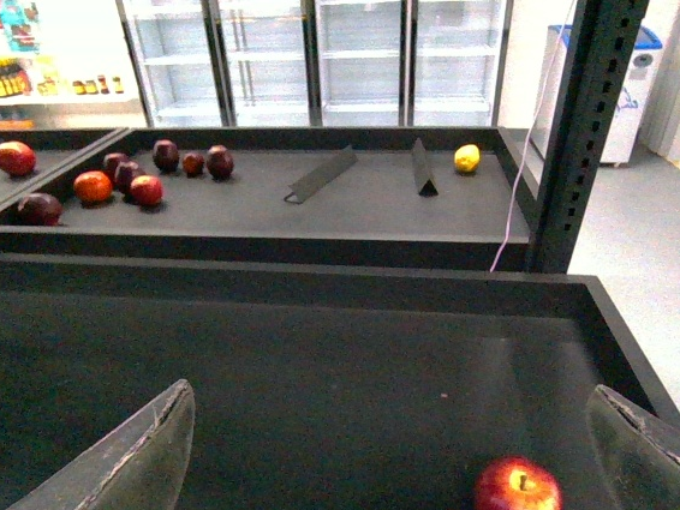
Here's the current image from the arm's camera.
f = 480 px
Hey, is the apple at (518, 503) within 90 cm of your fingertips right now? Yes or no?
=> Yes
